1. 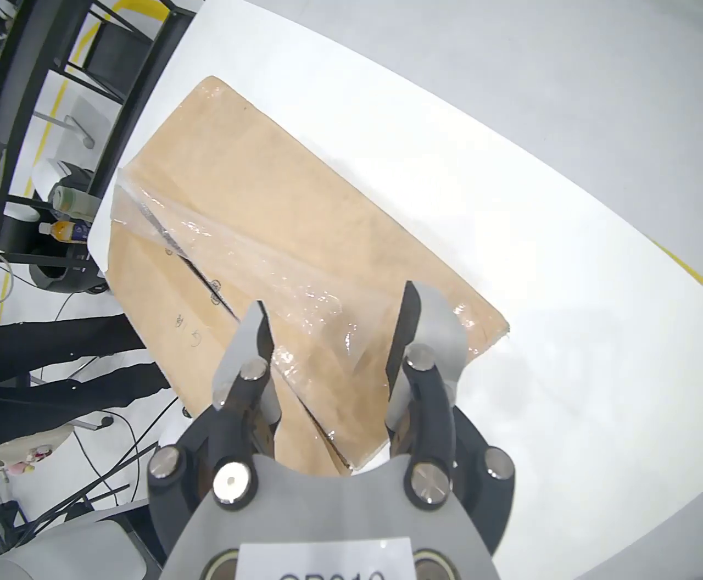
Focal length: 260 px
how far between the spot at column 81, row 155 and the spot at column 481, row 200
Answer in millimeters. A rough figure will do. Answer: 2131
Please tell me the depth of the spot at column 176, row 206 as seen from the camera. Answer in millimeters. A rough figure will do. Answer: 201
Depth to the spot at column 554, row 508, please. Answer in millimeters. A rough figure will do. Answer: 263
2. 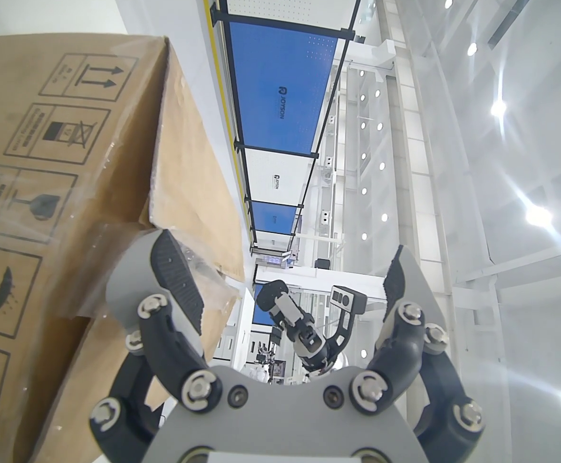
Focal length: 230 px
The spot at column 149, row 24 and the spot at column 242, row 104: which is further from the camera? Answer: spot at column 242, row 104
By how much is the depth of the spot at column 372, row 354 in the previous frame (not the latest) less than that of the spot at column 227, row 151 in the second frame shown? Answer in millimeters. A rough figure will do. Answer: 2715
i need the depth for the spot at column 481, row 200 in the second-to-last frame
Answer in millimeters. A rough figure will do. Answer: 286
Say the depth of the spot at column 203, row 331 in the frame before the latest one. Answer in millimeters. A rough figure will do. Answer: 212
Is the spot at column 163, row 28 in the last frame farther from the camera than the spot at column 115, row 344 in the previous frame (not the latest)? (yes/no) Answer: yes
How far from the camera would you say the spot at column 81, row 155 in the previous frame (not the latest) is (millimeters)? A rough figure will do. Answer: 1422
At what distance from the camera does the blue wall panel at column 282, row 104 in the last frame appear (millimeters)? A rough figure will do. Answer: 2548
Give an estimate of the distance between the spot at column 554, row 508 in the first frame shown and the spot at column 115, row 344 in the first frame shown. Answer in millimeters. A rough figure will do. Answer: 1184
